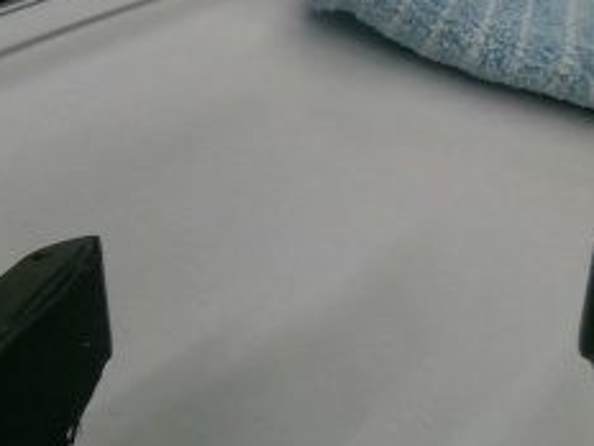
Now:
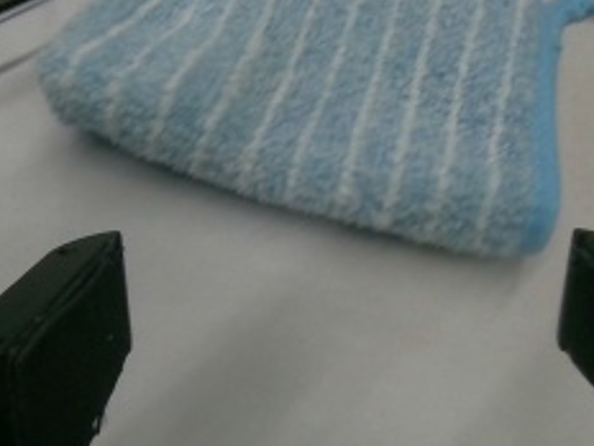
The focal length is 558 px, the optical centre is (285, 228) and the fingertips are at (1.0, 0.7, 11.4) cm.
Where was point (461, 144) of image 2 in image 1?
out of view
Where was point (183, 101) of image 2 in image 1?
out of view
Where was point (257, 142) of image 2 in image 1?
[488, 20]
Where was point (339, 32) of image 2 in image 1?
out of view
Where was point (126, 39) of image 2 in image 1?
out of view
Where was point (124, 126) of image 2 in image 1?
out of view
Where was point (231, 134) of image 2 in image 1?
[468, 10]
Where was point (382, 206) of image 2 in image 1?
out of view
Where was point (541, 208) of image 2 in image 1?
out of view
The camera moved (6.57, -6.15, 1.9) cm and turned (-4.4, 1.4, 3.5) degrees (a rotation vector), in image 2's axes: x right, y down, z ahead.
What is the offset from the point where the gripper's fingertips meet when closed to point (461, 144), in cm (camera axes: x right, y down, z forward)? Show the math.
Match in image 1: out of view, so can't triangulate
Depth by eye ≈ 15.9 cm
Right of the camera = (x − centre x) × depth / focal length = (461 − 285) × 15.9 / 558 = 5.0 cm
Down from the camera = (y − centre y) × depth / focal length = (144 − 228) × 15.9 / 558 = -2.4 cm
Offset = (right, down, depth) − fingertips = (5.0, -2.4, 15.9) − (1.0, 0.7, 11.4) = (4.0, -3.1, 4.5) cm
Between the fingers? no
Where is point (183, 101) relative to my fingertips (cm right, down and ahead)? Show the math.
Match in image 1: out of view, so can't triangulate
Depth by eye ≈ 15.6 cm
Right of the camera = (x − centre x) × depth / focal length = (183 − 285) × 15.6 / 558 = -2.9 cm
Down from the camera = (y − centre y) × depth / focal length = (101 − 228) × 15.6 / 558 = -3.6 cm
Offset = (right, down, depth) − fingertips = (-2.9, -3.6, 15.6) − (1.0, 0.7, 11.4) = (-3.9, -4.3, 4.2) cm
Between the fingers? no
